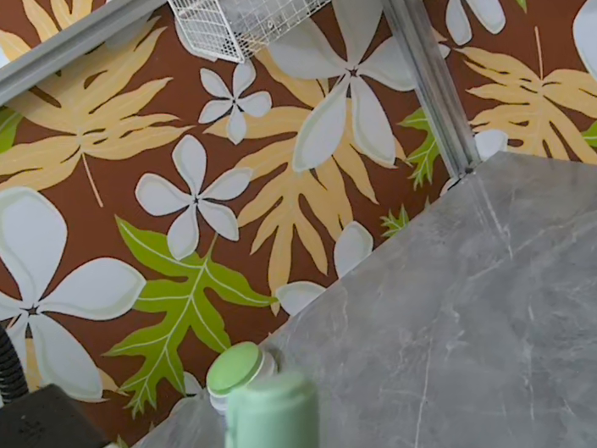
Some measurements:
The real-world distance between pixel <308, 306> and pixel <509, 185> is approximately 0.293 m.
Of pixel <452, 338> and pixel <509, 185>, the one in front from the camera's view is pixel <452, 338>.
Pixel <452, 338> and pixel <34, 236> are 0.473 m apart.
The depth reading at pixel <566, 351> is 0.496 m.
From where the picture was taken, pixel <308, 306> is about 0.751 m away.
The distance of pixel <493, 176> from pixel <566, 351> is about 0.327 m.
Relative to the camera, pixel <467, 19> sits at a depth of 0.728 m.
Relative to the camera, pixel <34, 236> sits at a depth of 0.648 m.
